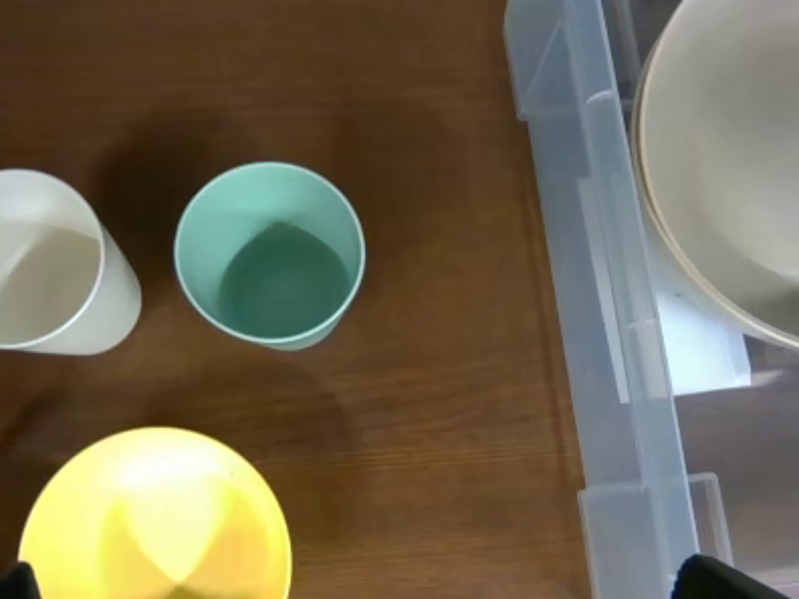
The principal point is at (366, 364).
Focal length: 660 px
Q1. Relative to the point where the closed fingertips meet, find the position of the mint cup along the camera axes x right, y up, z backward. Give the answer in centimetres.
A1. (-4.7, 10.2, -24.2)

